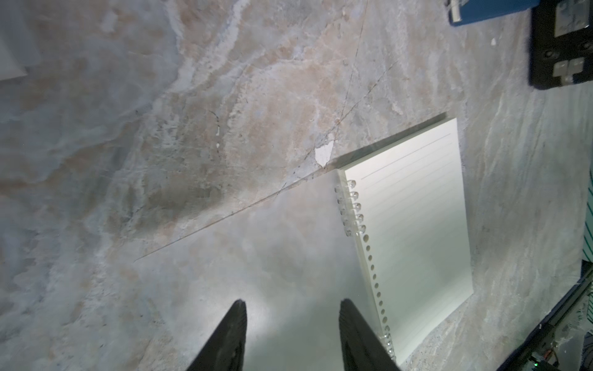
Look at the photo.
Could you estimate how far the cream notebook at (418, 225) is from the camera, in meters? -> Approximately 0.211 meters
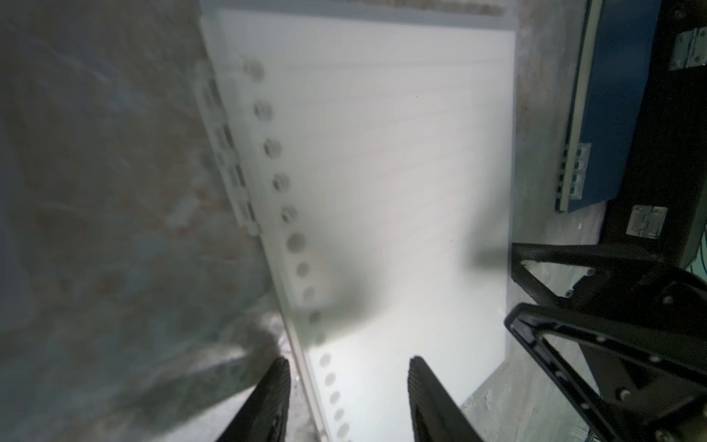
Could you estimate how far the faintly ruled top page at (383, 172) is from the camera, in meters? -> Approximately 0.104 meters
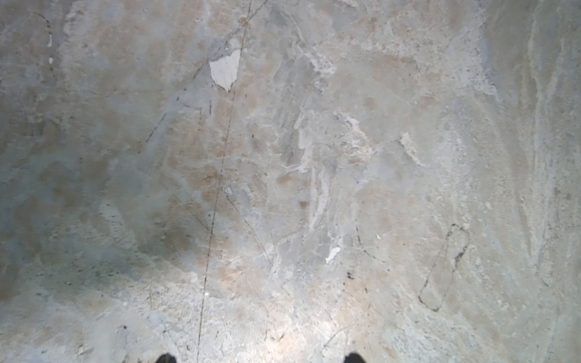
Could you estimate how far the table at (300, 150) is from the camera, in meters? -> Approximately 0.174 meters
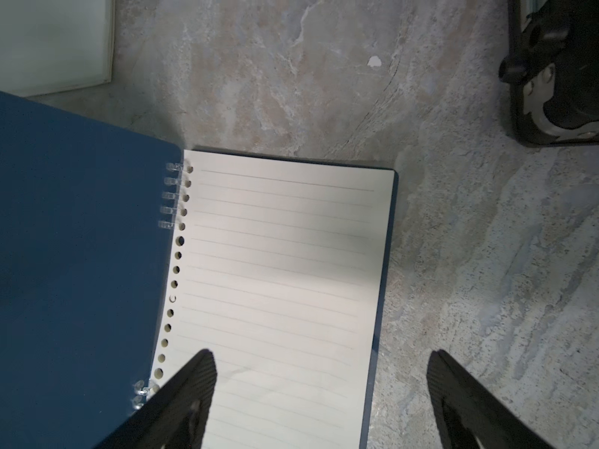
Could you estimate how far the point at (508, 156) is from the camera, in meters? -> Approximately 0.146 meters
